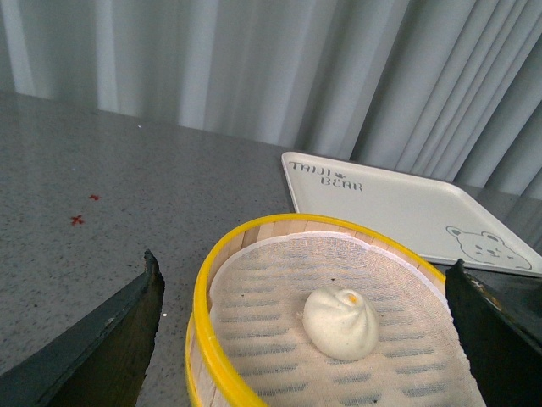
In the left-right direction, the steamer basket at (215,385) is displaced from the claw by 38 mm to the left.
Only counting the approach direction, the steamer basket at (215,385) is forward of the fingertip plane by 31 mm.
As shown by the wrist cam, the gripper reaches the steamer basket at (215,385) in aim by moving down.
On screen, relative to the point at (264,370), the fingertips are higher.
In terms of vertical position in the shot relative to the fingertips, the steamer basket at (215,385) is further down.
